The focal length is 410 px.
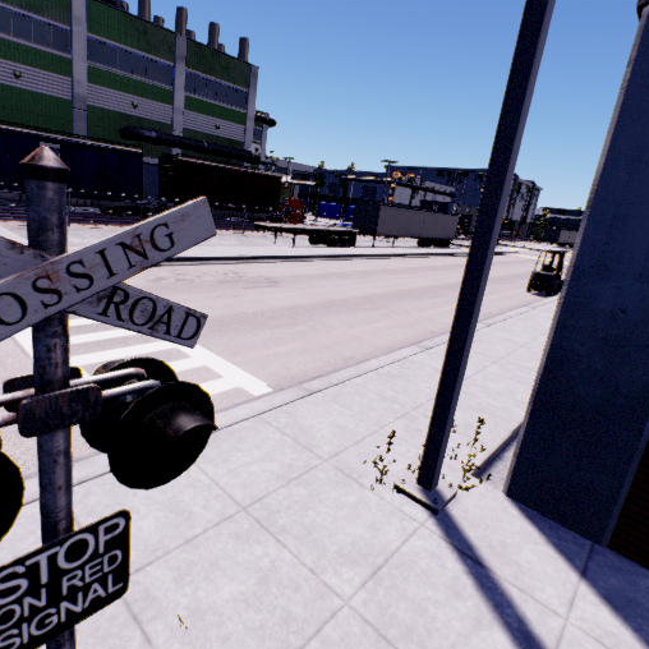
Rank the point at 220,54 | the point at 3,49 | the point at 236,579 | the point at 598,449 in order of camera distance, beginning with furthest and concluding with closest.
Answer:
the point at 220,54 > the point at 3,49 > the point at 598,449 > the point at 236,579

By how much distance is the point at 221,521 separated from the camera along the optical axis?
3.81m

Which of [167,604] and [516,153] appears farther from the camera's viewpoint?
[516,153]

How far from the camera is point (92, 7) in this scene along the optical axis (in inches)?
1068

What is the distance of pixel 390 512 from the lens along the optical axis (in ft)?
14.1

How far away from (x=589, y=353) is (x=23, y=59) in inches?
1403

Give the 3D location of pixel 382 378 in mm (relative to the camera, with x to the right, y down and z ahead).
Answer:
(1031, 974, 7612)

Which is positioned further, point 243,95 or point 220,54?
point 243,95

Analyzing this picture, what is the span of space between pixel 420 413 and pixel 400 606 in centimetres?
342

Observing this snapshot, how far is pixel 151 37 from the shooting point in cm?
3064

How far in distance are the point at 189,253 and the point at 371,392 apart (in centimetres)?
1392

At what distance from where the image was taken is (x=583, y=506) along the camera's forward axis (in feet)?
14.5

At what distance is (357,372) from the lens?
7655mm

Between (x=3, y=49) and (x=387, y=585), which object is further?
(x=3, y=49)

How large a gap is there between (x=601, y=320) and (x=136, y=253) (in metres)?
4.27

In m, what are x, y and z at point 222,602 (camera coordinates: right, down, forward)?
(-0.77, 2.07, 3.09)

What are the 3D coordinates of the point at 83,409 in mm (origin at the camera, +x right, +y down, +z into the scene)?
(-783, 274, 1283)

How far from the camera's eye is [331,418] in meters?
5.95

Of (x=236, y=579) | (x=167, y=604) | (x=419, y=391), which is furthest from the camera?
(x=419, y=391)

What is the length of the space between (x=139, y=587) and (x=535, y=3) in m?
5.54

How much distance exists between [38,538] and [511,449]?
19.2 feet

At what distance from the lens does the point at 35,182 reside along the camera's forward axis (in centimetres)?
105

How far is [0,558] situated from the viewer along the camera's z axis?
307 centimetres
